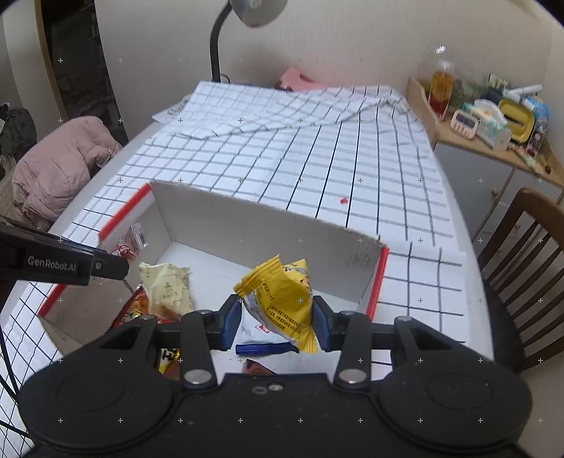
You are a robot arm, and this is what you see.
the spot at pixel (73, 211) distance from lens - 42.8 cm
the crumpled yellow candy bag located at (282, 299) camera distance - 12.8 cm
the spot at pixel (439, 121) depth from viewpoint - 58.7 cm
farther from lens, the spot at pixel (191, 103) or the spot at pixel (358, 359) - the spot at pixel (191, 103)
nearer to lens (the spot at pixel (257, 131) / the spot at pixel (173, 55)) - the spot at pixel (257, 131)
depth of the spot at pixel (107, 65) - 81.0 cm
